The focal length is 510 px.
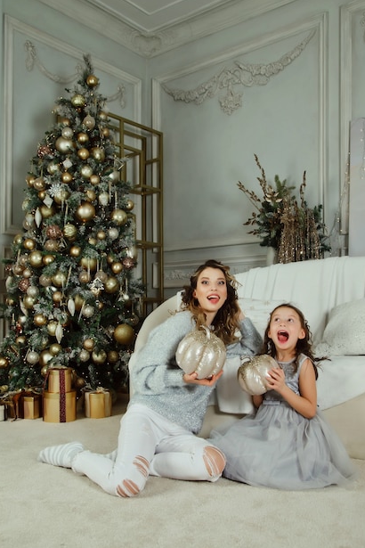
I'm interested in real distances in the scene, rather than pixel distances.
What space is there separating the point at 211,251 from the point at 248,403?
2.46 metres

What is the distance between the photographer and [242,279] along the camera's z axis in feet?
11.3

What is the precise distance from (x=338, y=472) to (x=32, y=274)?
2.32m

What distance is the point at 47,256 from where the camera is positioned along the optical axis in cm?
334

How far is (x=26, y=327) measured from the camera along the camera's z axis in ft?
11.2

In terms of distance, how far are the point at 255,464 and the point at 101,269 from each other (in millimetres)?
1982

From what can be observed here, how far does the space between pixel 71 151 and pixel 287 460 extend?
2517 mm

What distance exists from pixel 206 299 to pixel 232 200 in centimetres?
260

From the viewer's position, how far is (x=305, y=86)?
4160mm

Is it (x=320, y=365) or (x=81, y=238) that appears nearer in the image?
(x=320, y=365)

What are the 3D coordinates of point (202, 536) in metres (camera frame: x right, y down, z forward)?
(0.06, 0.73, 1.42)

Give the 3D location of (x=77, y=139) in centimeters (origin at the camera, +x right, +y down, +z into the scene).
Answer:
(-73, -94, 356)

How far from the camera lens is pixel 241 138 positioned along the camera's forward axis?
4.51 metres

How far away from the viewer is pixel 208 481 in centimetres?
188

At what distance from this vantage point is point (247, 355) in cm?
220

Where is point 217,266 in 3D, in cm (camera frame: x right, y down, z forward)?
(15, -3, 213)

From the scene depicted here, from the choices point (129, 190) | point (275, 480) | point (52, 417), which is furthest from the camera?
point (129, 190)

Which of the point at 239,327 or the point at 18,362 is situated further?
the point at 18,362

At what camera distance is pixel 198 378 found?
190 centimetres

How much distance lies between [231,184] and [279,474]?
3.14 meters

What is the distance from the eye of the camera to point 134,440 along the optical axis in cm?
183

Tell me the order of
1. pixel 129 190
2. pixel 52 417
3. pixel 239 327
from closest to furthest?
pixel 239 327
pixel 52 417
pixel 129 190

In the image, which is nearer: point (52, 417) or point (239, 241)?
point (52, 417)
